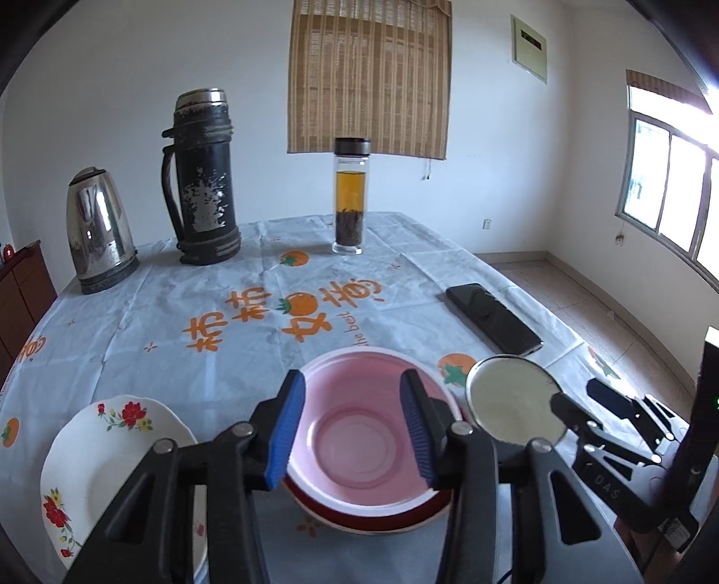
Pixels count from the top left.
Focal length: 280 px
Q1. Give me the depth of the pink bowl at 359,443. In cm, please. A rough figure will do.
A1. 19 cm.

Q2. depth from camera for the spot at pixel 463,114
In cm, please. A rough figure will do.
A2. 163 cm.

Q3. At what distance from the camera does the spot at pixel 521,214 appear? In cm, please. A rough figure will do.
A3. 231 cm.

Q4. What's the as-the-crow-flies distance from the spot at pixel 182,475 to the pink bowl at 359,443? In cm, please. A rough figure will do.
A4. 15 cm.

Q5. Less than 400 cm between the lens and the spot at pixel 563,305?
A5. Yep.

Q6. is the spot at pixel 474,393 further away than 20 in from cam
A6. Nope.

